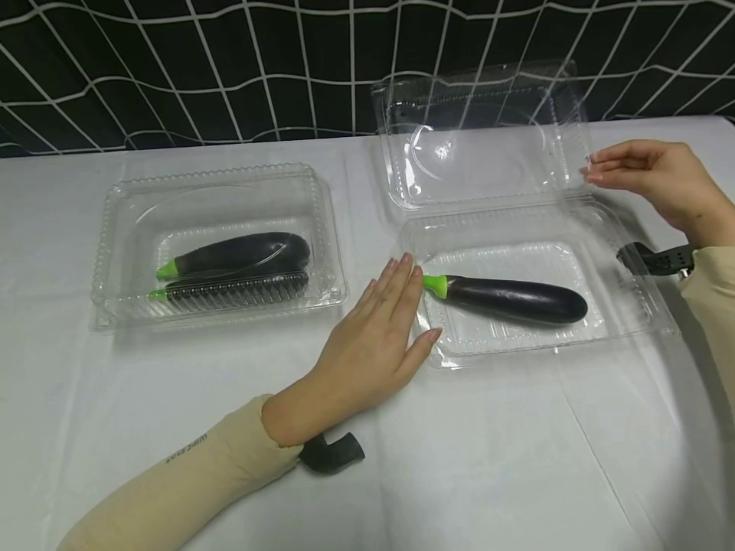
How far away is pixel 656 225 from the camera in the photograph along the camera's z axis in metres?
0.48

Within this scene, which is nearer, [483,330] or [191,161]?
[483,330]

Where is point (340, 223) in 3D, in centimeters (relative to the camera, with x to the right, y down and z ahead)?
(-3.3, -6.9, 47.9)

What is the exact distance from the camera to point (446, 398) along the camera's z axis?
384mm

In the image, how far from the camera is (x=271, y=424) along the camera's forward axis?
0.30m

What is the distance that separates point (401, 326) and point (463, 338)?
108 millimetres

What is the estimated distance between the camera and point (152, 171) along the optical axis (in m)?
0.50

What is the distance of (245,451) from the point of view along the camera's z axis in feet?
0.97

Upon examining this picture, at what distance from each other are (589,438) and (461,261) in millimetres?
223

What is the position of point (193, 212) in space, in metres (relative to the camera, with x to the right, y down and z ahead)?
(-0.202, -0.080, 0.459)

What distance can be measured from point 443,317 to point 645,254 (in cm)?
20.2

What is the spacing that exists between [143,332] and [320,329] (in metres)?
0.18

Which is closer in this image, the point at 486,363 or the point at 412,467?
the point at 412,467

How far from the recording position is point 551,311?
40.4 centimetres

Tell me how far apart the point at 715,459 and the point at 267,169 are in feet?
1.67

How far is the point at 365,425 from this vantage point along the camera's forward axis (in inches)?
14.51

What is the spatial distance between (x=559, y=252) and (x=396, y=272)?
21.0 centimetres

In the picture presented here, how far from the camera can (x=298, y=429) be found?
302 millimetres

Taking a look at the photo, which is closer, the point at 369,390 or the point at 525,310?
the point at 369,390

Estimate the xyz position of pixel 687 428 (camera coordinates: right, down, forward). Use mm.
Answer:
(297, 158, 377)

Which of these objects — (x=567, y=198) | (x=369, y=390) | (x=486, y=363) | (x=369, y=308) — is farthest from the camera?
(x=567, y=198)

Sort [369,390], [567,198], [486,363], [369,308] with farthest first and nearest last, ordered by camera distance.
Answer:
[567,198]
[486,363]
[369,308]
[369,390]

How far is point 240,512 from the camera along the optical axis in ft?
1.07
